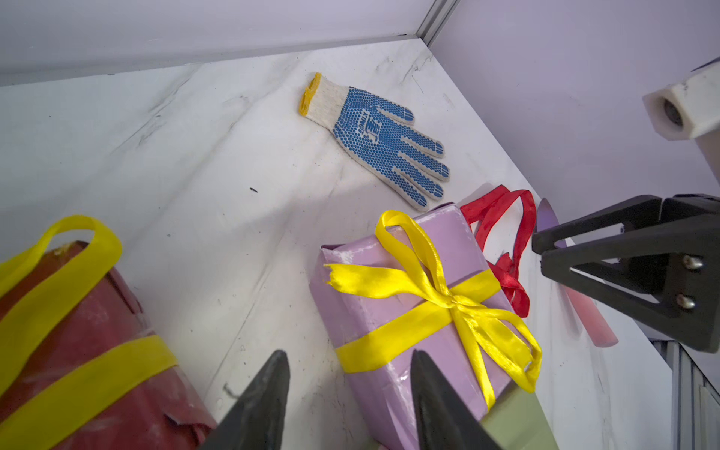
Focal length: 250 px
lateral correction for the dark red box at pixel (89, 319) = Left by 12 cm
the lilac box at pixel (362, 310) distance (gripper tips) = 7 cm
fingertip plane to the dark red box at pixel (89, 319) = 2 cm
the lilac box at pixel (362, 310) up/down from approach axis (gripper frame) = Down by 3 cm
